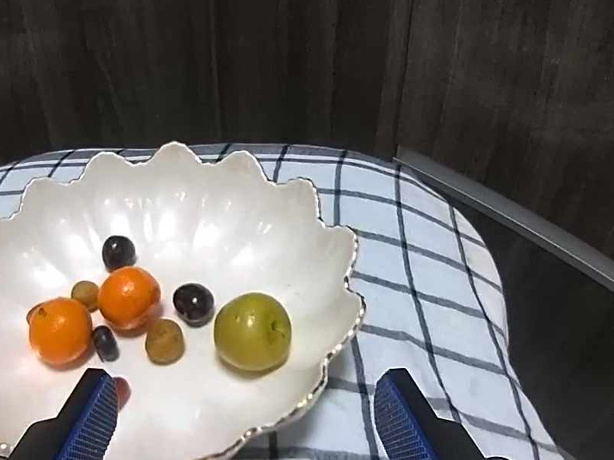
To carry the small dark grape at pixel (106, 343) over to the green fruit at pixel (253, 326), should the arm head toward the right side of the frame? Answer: yes
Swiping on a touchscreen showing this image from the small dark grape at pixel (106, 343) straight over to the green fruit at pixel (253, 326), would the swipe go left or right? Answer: right
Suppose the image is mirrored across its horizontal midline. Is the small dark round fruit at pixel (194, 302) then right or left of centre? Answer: left
